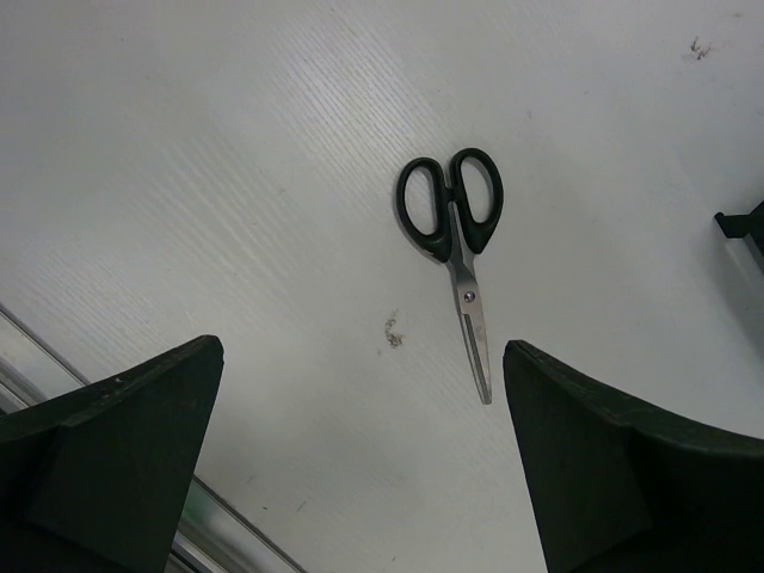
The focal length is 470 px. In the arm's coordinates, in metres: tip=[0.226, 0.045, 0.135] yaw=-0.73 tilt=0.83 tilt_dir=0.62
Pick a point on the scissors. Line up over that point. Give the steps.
Scissors: pixel (460, 238)
Spot straight below the gripper: (318, 306)
Offset right in the picture ~ 0.083 m
Offset up in the picture ~ 0.039 m
Picture right, in the arm's axes = (cos(yaw), sin(yaw)) = (cos(-0.73), sin(-0.73)) = (0.745, -0.667)
Picture up, in the arm's axes = (-sin(yaw), cos(yaw)) = (0.667, 0.745)
Move = offset right * picture right + offset up * picture up = 0.083 * (0.745, -0.667) + 0.039 * (0.667, 0.745) = (0.088, -0.026) m
Target = tip + move = (0.226, 0.045) + (0.088, -0.026) = (0.314, 0.019) m
Distance to move = sqrt(0.088**2 + (-0.026)**2) = 0.092 m
Lined up before the move (within 0.02 m)? 0.092 >= 0.02, so no
